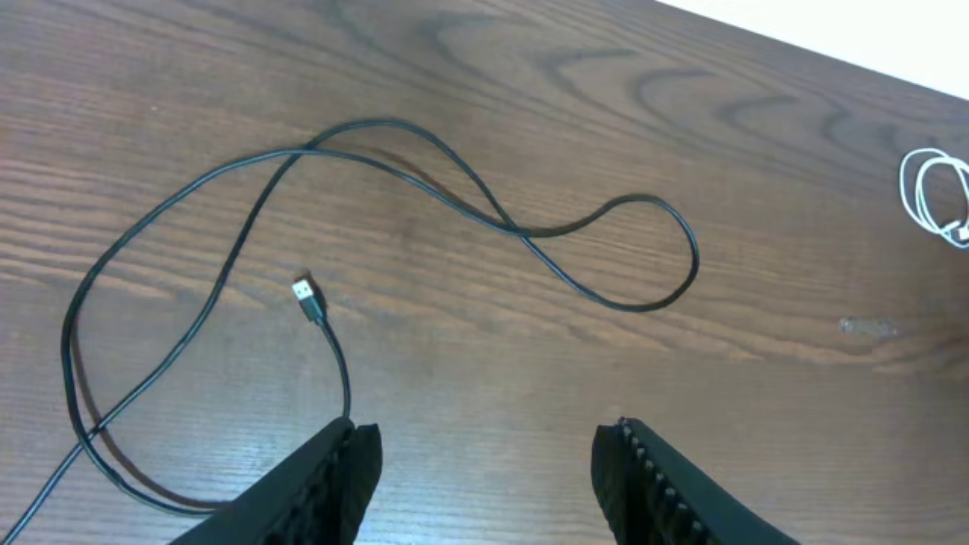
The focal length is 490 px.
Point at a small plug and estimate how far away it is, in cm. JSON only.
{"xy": [308, 292], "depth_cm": 36.1}
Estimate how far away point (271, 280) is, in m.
0.362
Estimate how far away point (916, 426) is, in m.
0.519
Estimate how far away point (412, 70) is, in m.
0.413
